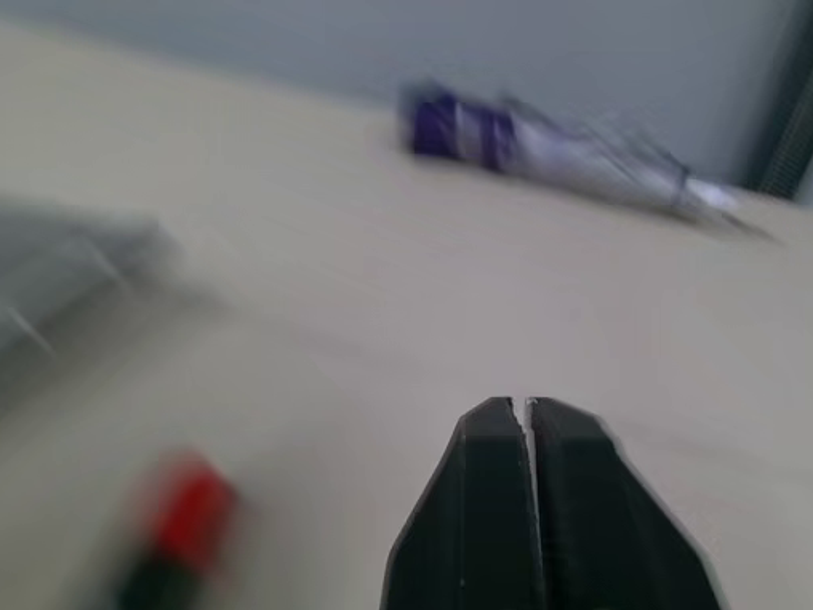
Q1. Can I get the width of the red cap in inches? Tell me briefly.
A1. Measured across, the red cap comes to 0.6 inches.

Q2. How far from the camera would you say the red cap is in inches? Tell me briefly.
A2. The red cap sits 5.8 inches from the camera.

